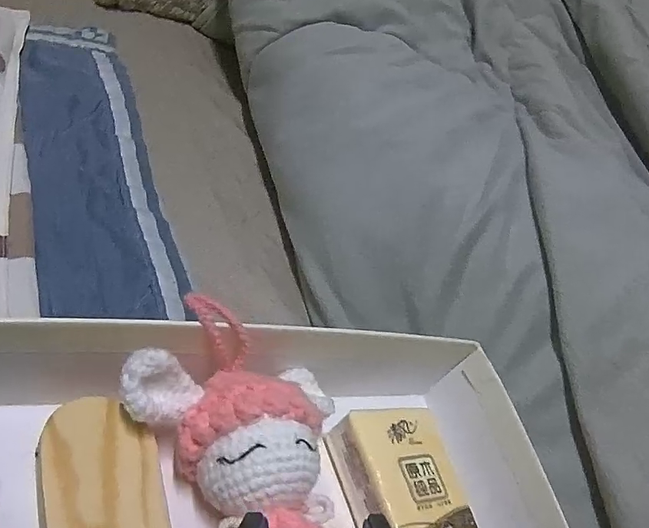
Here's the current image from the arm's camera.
A straight line from the blue towel at x=90, y=195 to the yellow tissue pack at x=416, y=479 would be twenty-two centimetres long.
A straight line from the shallow white box at x=504, y=403 to the pink crochet doll at x=259, y=449 would be fifteen centimetres long.
A straight line from the grey duvet at x=474, y=141 to pixel x=402, y=6 would be sixteen centimetres long.
A straight line from pixel x=272, y=111 to pixel x=256, y=306 would be seventeen centimetres long.
A straight line from pixel x=387, y=59 to pixel x=211, y=166 would be fifteen centimetres long.
A straight line from pixel x=187, y=144 to pixel x=538, y=240 would be twenty-five centimetres long.
